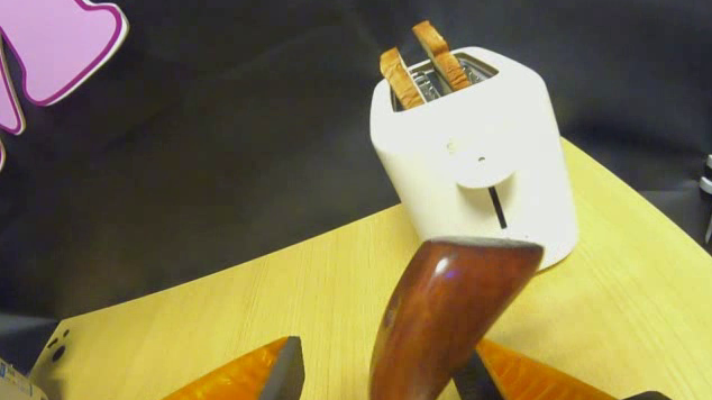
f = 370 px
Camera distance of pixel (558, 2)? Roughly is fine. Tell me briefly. 287 mm, roughly.
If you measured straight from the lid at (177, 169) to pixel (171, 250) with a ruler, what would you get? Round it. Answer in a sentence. I'd need a view that shows the lid, and this one doesn't.
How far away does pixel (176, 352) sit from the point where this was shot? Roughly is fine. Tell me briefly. 377 mm.
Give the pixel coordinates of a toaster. (476, 157)
